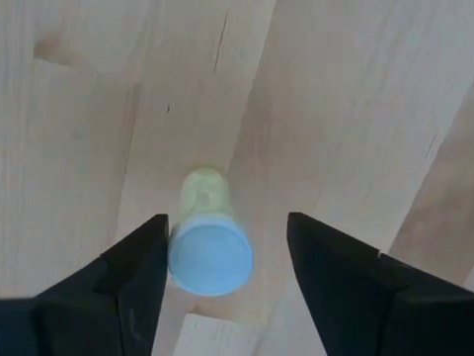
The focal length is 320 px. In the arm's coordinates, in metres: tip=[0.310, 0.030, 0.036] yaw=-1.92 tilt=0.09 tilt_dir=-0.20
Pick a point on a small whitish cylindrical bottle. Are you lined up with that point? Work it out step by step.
Small whitish cylindrical bottle: pixel (210, 253)
Where the gripper would land: (230, 227)
Gap right in the image ~ -0.007 m
Gap up in the image ~ -0.001 m
Image right, in the arm's axes = (cos(yaw), sin(yaw)) = (cos(-1.92), sin(-1.92)) = (-0.342, -0.940)
Image up, in the arm's axes = (-sin(yaw), cos(yaw)) = (0.940, -0.342)
Move = gap right * image right + gap up * image up = -0.007 * (-0.342, -0.940) + (-0.001) * (0.940, -0.342) = (0.001, 0.007) m
Target = tip + move = (0.310, 0.030) + (0.001, 0.007) = (0.311, 0.037) m
Distance to move = sqrt(0.001**2 + 0.007**2) = 0.007 m
Lined up (within 0.02 m)? 0.007 < 0.02, so yes
